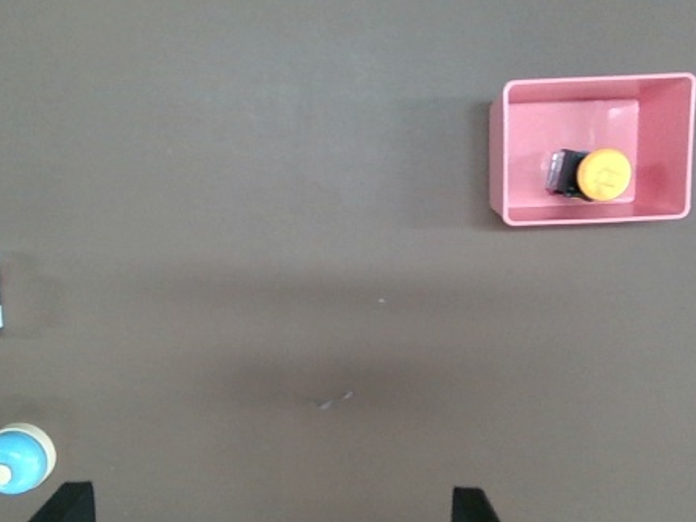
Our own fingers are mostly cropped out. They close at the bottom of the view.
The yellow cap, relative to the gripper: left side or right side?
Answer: Confirmed: right.
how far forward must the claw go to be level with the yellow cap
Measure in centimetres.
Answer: 29.7 cm forward.
